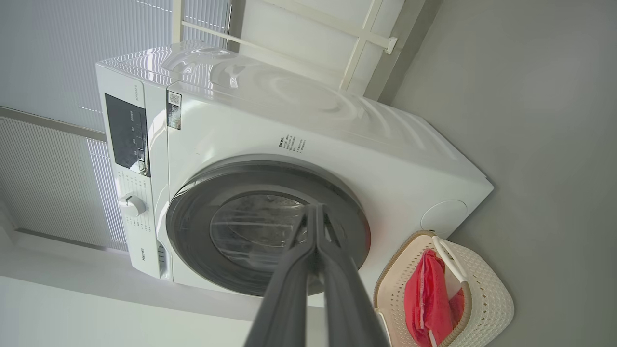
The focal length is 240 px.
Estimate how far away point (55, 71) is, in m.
1.268
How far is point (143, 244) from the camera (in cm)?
64.1
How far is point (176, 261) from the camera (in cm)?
67.0
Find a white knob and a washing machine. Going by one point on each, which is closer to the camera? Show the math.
White knob: pixel (131, 205), depth ≈ 54.4 cm
Washing machine: pixel (243, 142), depth ≈ 45.4 cm
Compare the depths: 45.4 < 54.4
Answer: washing machine
